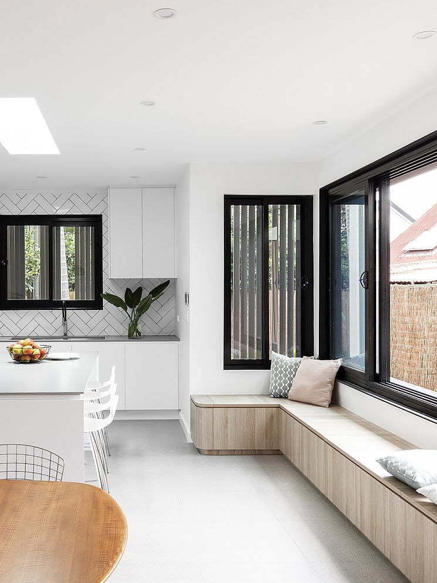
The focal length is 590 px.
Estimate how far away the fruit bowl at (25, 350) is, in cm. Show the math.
Opposite edges: (6, 348), (50, 348)
True size ≈ 33.8 cm
Apparent size = 50 - 6 = 44 px
Distance = focal length × true size / apparent size = 590 × 33.8 / 44 = 453.2 cm
